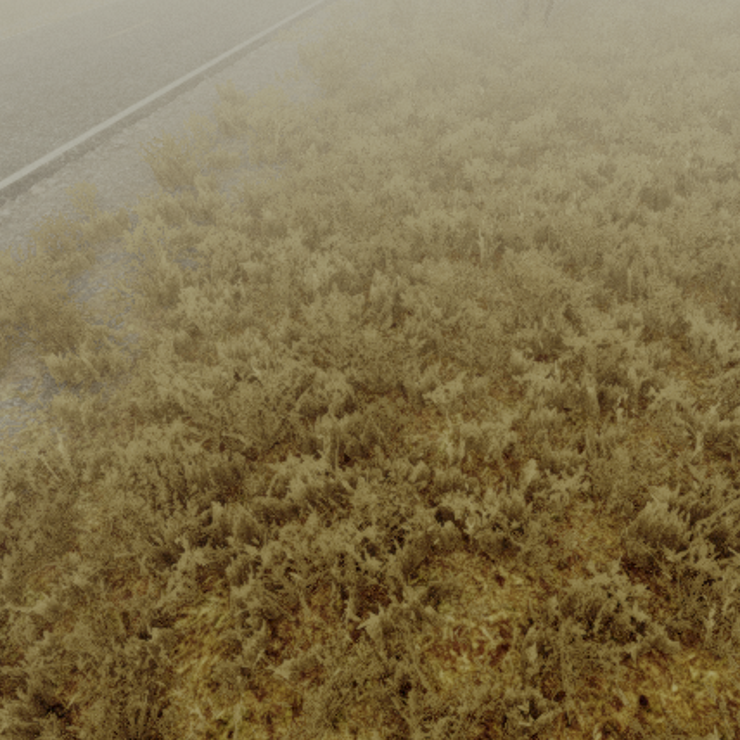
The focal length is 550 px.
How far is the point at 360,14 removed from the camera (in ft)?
47.0

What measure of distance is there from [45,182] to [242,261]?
4143 millimetres

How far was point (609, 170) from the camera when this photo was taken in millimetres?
6981

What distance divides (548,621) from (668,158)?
5746 millimetres

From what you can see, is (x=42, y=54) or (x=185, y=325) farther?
(x=42, y=54)

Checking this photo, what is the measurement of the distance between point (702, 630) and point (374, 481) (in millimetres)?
2017

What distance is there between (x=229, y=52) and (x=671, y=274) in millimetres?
11024

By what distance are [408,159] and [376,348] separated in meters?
3.93

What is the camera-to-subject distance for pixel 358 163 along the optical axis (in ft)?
23.4

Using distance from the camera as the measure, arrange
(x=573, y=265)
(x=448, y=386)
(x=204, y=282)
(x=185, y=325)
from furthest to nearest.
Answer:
(x=204, y=282) → (x=573, y=265) → (x=185, y=325) → (x=448, y=386)

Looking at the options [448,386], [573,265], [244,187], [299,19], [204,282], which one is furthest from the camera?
[299,19]

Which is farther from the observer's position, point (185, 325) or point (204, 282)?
point (204, 282)

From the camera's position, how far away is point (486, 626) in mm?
3461

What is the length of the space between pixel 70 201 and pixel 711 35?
11.9 meters

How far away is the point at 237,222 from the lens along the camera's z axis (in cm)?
642

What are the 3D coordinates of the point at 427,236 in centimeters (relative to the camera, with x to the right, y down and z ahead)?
(62, -143, 569)

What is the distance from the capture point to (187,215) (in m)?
6.49

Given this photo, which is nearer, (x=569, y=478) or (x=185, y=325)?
(x=569, y=478)

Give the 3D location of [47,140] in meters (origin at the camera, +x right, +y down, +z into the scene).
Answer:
(-5.09, -3.68, 8.97)

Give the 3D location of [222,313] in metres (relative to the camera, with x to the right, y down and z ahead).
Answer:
(-1.43, -0.58, 5.56)

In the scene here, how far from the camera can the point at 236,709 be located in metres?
3.14

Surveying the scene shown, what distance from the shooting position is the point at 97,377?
17.0 ft

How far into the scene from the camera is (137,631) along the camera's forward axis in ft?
11.7
